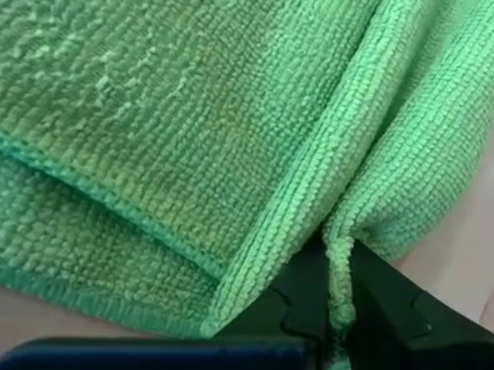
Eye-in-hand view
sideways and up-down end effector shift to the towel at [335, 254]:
Left: 2 millimetres, up: 9 millimetres
